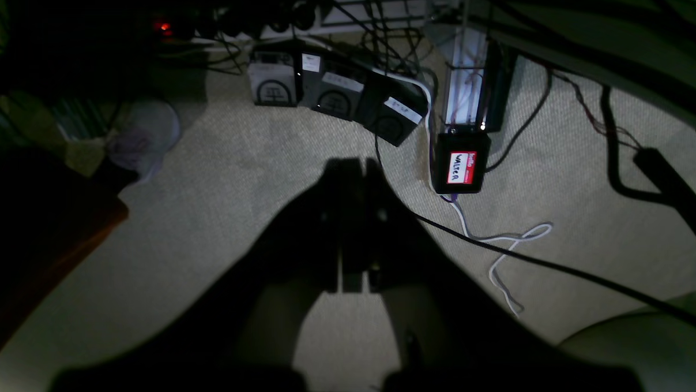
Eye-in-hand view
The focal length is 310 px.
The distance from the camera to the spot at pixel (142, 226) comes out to 922 mm.
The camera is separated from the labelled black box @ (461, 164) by 679 mm.
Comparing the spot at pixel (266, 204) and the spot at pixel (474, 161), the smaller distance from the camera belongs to the spot at pixel (474, 161).
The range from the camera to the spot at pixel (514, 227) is 843 mm.
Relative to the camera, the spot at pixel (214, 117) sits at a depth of 750 mm.
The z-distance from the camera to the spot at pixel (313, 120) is 740 mm.
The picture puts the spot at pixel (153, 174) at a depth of 759 mm.
